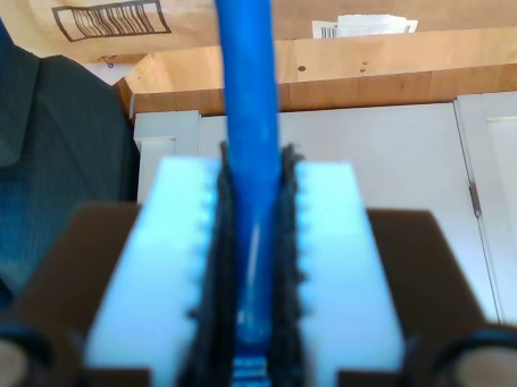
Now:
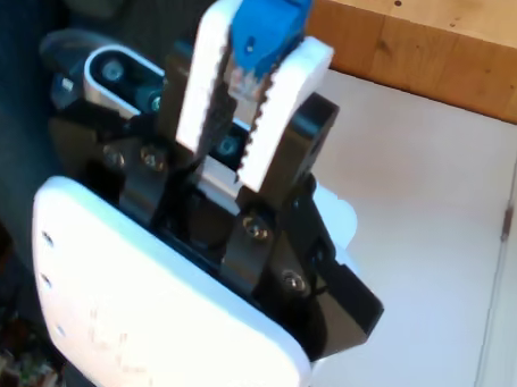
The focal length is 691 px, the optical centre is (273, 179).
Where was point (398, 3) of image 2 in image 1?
[302, 69]
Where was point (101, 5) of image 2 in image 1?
[4, 153]
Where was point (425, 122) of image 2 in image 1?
[361, 130]
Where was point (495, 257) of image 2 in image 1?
[476, 236]
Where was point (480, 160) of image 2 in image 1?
[425, 148]
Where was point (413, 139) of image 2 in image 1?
[355, 151]
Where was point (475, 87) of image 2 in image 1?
[395, 81]
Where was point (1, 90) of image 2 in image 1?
out of view
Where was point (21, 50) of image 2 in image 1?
out of view
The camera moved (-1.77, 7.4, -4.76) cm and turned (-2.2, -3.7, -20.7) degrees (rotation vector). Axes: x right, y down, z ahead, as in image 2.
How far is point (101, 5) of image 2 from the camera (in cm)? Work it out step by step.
Match in image 1: (4, 153)
Lens distortion: small
Corrected for the turn = (4, 153) rotated by (2.2, 3.7, 20.7) degrees = (83, 44)
Parallax in y = 44 - 5 = 39 px
Pixels from centre = 44 - 179 = -135 px
Depth = (focal length * move down - pixels from centre * move ahead) / parallax = (691 * 7.4 - (-135) * (-4.76)) / 39 = (5113.4 - 642.6) / 39 = 4470.8 / 39 = 114.6 cm
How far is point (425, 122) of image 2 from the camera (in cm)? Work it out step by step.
Match in image 1: (361, 130)
Lens distortion: small
Corrected for the turn = (361, 130) rotated by (2.2, 3.7, 20.7) degrees = (423, 146)
Parallax in y = 146 - 122 = 24 px
Pixels from centre = 146 - 179 = -33 px
Depth = (focal length * move down - pixels from centre * move ahead) / parallax = (691 * 7.4 - (-33) * (-4.76)) / 24 = (5113.4 - 157.08) / 24 = 4956.32 / 24 = 206.5 cm
